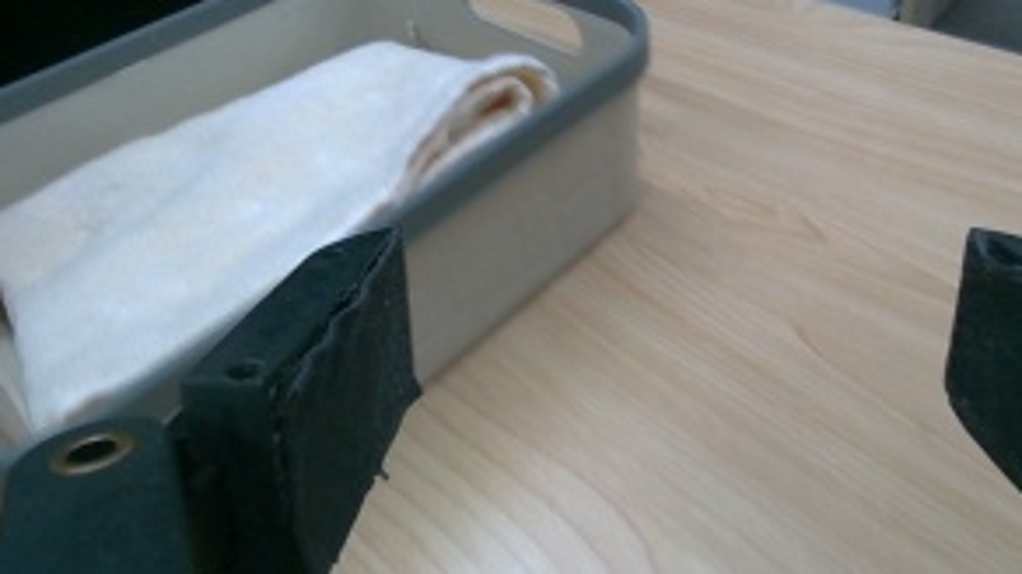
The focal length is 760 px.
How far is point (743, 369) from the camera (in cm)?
27.7
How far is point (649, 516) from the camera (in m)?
0.239
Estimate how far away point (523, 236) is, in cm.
28.0
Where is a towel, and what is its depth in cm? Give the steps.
Pixel: (134, 257)
Endpoints: (13, 324), (530, 59)
Size in the image = sqrt((530 - 13)^2 + (324 - 59)^2) = 581 px
Real size: about 19.8 cm
Distance from the camera = focal length * real size / size in the image = 760 * 19.8 / 581 = 25.9 cm
